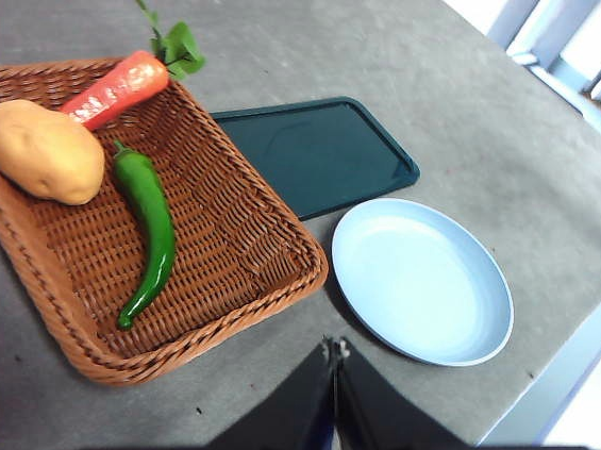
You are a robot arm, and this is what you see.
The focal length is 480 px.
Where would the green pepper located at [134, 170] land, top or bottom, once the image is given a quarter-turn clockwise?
Top
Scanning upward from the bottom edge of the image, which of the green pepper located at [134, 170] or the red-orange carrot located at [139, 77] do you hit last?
The red-orange carrot
